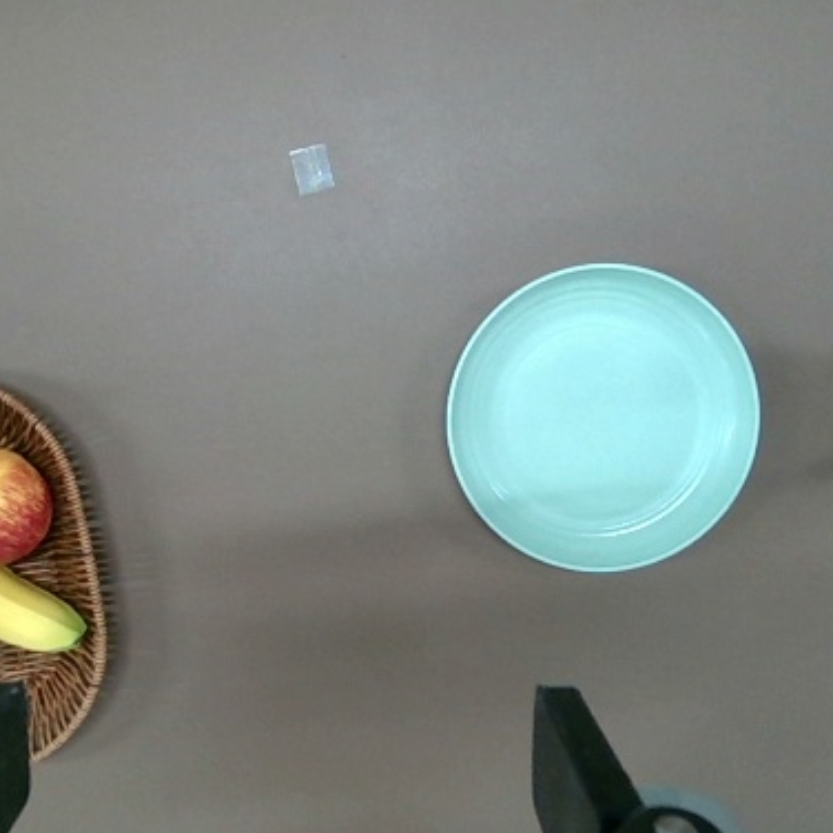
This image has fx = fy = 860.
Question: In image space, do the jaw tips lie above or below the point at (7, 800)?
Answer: above

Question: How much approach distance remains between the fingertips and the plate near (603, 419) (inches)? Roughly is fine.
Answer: 16 in

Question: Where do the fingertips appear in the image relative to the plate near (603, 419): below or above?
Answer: below

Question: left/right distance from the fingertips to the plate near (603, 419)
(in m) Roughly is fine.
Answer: right by 0.18 m

